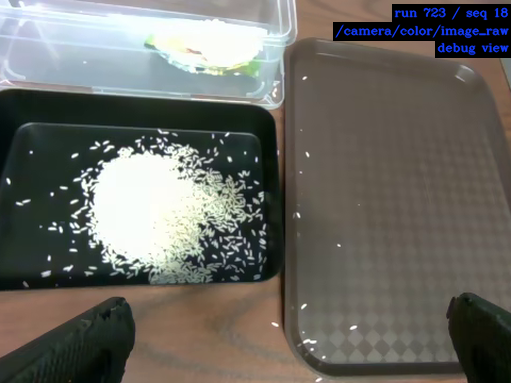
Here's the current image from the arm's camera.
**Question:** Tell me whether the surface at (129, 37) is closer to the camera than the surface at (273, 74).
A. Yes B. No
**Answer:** A. Yes

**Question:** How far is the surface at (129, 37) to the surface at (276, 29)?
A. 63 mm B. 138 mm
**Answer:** B. 138 mm

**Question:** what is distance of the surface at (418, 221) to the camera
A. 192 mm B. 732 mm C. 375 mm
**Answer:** C. 375 mm

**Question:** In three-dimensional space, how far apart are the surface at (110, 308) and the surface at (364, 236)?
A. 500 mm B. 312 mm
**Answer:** B. 312 mm

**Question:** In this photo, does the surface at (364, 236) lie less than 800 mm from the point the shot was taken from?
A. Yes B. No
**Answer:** A. Yes

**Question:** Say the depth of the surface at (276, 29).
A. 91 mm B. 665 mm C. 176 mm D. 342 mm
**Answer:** D. 342 mm

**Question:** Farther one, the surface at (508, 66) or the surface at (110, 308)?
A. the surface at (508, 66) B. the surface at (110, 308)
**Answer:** A. the surface at (508, 66)

